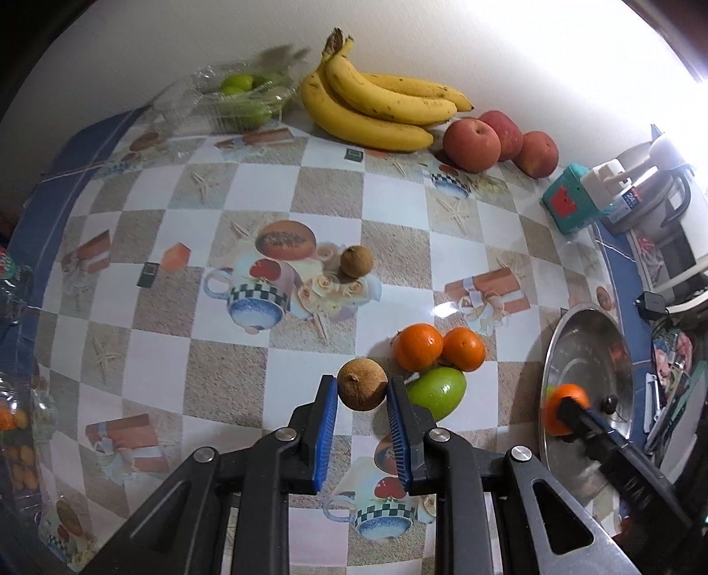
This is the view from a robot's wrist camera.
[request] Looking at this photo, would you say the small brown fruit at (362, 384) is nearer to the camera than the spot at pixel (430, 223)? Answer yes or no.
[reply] yes
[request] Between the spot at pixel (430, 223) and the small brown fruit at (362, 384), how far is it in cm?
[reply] approx. 19.4 cm
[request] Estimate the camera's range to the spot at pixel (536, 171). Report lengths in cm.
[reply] approx. 31.4 cm
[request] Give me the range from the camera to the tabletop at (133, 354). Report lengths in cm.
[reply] approx. 17.1 cm
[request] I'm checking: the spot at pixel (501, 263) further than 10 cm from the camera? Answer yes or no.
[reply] yes
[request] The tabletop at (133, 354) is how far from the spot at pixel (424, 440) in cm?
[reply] approx. 23.3 cm
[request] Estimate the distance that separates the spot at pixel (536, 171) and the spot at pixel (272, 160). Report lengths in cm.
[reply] approx. 37.8 cm
